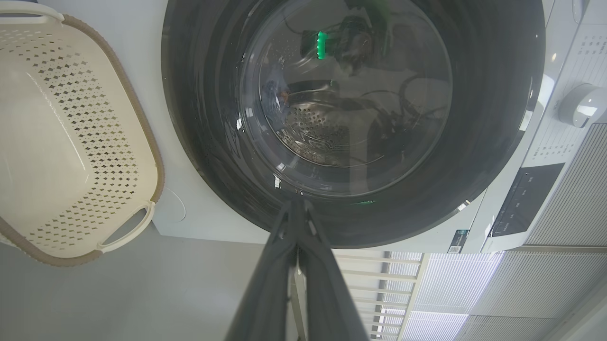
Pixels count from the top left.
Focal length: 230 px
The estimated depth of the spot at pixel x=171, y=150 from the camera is 16.1 in.
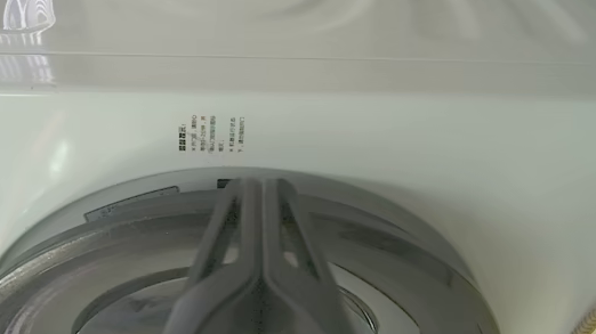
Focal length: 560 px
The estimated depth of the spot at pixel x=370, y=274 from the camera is 16.2 in.
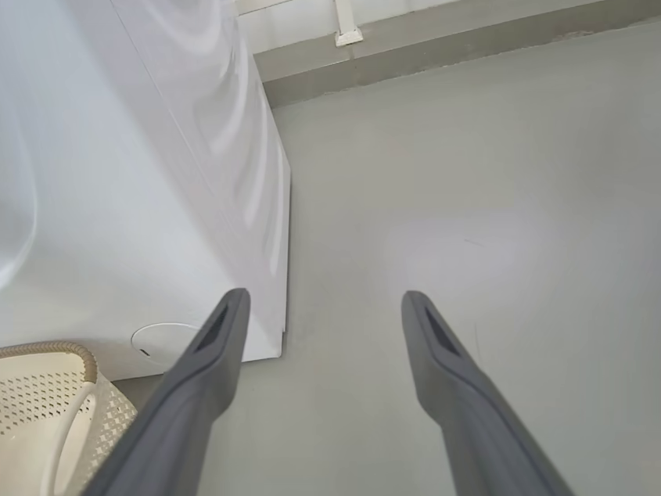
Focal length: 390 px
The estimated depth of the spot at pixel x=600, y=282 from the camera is 17.4 in.
